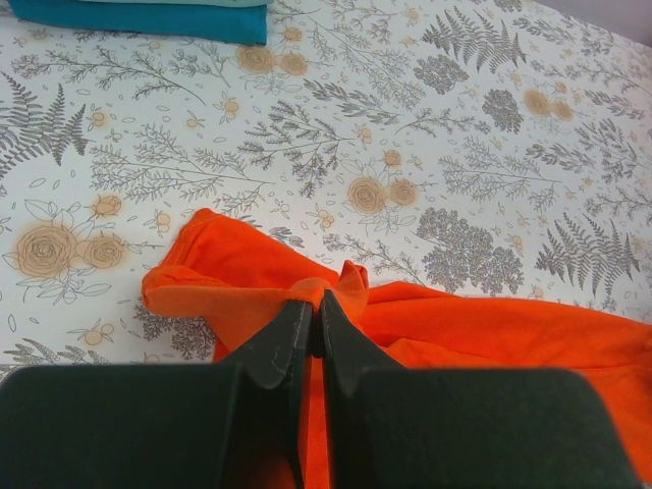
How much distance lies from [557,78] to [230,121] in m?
0.445

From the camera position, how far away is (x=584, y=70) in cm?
55.0

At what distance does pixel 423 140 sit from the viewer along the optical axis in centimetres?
43.6

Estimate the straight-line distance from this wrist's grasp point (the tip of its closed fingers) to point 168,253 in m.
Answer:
0.215

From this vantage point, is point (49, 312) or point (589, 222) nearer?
point (49, 312)

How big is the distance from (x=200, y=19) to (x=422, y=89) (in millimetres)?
248

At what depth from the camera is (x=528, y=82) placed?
1.679 feet

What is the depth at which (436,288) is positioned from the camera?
389mm

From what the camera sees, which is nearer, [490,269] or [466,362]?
[466,362]

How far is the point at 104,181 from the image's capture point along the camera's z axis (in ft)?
1.085

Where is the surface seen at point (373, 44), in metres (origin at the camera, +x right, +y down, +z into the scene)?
(0.064, -0.234, 0.456)

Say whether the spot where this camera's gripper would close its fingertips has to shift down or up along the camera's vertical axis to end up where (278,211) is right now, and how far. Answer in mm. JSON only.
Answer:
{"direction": "up", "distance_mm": 52}

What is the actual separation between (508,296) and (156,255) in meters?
0.343

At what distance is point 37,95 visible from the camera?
33.5 cm

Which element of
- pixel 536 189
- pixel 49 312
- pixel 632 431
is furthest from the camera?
pixel 536 189

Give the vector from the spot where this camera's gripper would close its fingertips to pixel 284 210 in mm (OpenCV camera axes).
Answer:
(-29, -53, 219)

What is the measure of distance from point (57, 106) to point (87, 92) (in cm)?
2.7

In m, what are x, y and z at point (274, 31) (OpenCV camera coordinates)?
(-0.046, -0.231, 0.422)

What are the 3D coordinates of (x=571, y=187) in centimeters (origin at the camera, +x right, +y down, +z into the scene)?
(30.7, -7.3, 47.9)

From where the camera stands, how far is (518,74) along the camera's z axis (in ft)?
1.673

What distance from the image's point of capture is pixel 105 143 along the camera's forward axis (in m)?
0.340

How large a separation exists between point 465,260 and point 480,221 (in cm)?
5.1

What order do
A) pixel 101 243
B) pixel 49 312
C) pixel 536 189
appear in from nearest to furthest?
pixel 49 312
pixel 101 243
pixel 536 189

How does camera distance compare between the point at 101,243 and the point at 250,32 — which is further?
the point at 250,32

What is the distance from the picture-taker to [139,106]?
1.172 ft

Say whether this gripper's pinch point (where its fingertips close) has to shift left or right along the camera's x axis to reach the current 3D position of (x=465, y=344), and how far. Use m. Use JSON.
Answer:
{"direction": "right", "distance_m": 0.137}

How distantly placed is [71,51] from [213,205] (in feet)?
0.623
